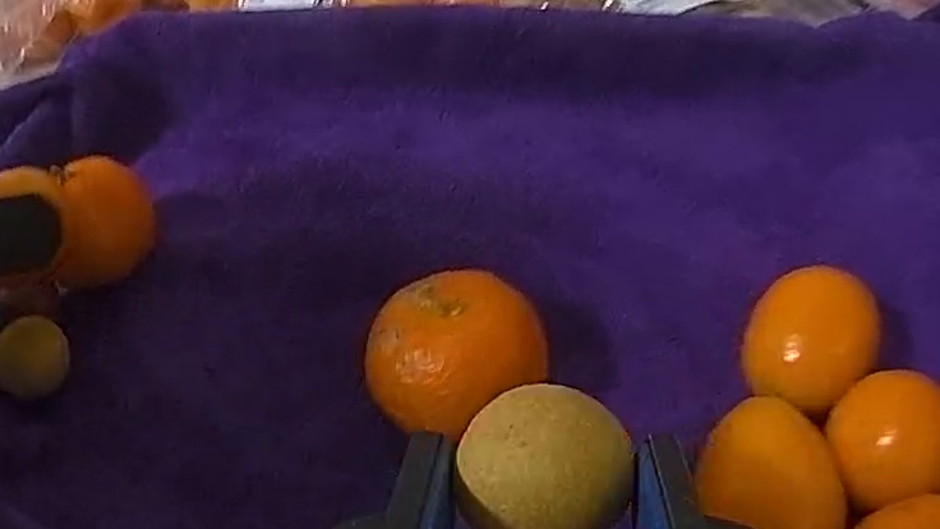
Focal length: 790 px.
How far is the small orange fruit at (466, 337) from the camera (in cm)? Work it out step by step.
True span ≈ 4.1 cm
Edges: (374, 400), (526, 298)
Span in pixels = sqrt((526 - 374)^2 + (400 - 298)^2) = 183 px
Distance = focal length * true span / span in pixels = 790 * 4.1 / 183 = 17.7 cm
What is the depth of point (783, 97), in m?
0.247
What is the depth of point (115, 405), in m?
0.193
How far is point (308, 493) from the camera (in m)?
0.175
